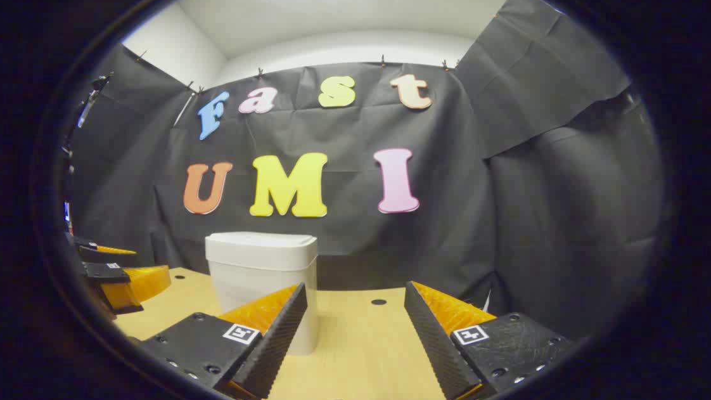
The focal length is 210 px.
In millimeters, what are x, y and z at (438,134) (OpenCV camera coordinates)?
(371, -334, 806)

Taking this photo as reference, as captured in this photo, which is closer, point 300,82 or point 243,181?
point 243,181

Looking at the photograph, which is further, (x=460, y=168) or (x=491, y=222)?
(x=460, y=168)

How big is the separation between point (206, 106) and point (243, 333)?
1481mm

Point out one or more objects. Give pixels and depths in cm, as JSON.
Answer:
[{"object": "bin", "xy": [262, 279], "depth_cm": 28.0}]

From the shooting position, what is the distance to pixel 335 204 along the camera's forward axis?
2.676 feet

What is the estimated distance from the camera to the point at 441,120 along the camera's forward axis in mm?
808

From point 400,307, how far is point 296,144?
858 mm

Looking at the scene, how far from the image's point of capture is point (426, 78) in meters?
0.87

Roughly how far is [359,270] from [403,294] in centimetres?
20.5

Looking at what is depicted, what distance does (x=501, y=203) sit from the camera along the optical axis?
0.66 metres

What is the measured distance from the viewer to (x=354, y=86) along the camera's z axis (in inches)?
36.19

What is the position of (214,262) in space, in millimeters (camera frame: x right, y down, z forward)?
(-248, 125, 275)

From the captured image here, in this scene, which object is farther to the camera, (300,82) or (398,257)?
(300,82)

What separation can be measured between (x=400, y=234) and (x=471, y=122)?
678 mm

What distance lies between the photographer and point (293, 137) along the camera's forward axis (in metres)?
0.87

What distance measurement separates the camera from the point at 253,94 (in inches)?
36.77

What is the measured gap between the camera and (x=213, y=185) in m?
0.83
